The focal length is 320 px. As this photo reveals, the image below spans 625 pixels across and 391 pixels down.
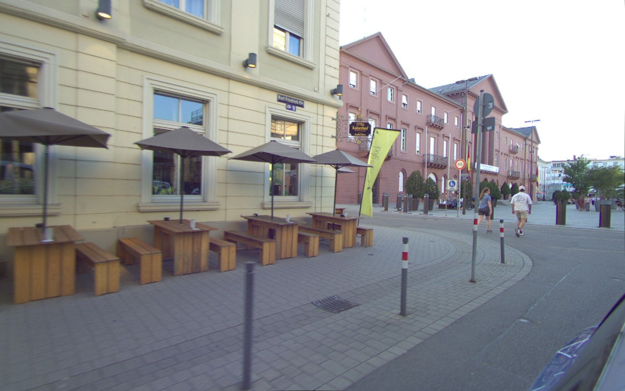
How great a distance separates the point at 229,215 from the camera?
7.69m

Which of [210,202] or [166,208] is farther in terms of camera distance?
[210,202]

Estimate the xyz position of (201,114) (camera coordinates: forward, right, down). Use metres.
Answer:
(7.42, -2.44, -1.71)

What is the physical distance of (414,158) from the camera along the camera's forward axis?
133ft

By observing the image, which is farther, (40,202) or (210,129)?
(210,129)

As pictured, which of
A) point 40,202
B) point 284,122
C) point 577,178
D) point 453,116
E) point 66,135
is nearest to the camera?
point 66,135

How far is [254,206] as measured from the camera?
8.14 m

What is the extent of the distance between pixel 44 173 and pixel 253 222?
388cm

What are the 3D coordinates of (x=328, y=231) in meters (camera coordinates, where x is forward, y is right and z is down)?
(9.58, 0.60, 1.13)

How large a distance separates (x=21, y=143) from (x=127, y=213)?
2.02 meters

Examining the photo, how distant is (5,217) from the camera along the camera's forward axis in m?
4.99

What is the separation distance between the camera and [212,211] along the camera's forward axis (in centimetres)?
741

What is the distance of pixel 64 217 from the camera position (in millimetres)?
5475

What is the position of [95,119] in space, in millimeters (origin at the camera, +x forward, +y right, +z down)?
(5733, -3767, -1234)

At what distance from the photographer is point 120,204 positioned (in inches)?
241

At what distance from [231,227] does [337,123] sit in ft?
15.4

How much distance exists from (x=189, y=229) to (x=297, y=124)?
5.33 m

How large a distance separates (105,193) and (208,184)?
206 cm

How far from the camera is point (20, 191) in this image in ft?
18.3

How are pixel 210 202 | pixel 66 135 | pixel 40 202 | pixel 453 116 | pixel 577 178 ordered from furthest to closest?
pixel 453 116 → pixel 577 178 → pixel 210 202 → pixel 40 202 → pixel 66 135

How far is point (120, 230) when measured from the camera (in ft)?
20.0

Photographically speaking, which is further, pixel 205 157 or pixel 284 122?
pixel 284 122

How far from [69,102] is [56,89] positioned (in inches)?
9.4
